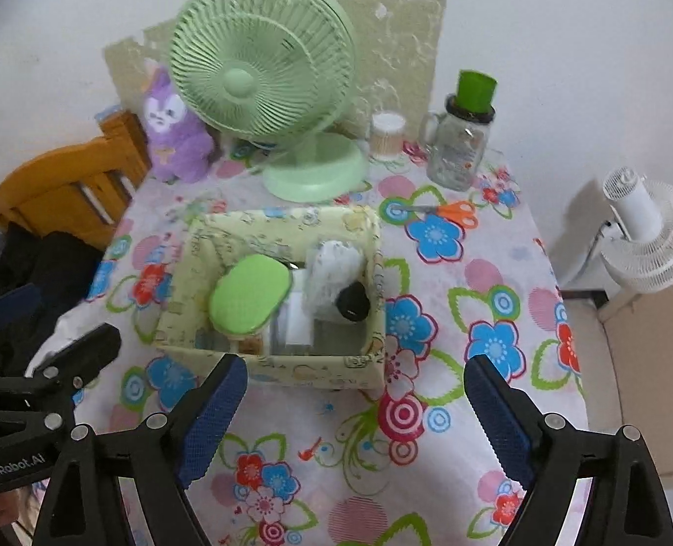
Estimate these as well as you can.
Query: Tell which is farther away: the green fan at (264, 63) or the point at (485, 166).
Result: The point at (485, 166)
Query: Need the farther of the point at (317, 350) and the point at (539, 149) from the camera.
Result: The point at (539, 149)
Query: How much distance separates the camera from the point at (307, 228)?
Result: 306 millimeters
